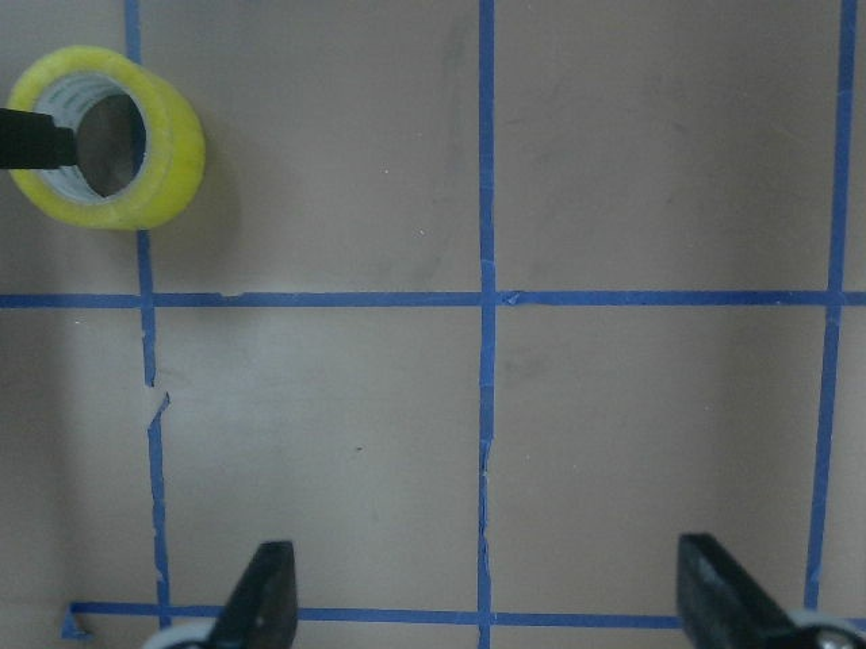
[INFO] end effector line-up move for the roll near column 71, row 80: left by 24.5 centimeters and up by 19.1 centimeters
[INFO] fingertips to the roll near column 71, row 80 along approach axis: 25.5 centimeters
